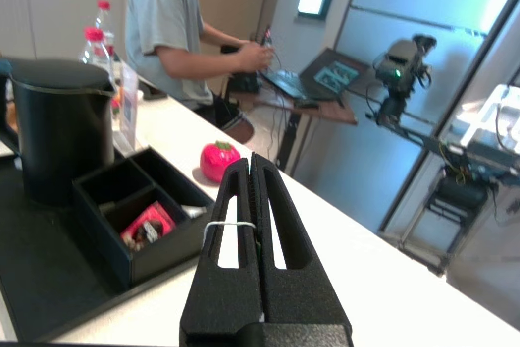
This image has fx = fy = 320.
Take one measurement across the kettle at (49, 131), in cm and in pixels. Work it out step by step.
Physical size ~ 20.5 cm
Edges: (49, 59), (49, 205)
Apparent size = 205 - 59 = 146 px
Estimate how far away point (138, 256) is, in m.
0.339
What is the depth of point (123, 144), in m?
0.642
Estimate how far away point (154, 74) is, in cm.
120.6
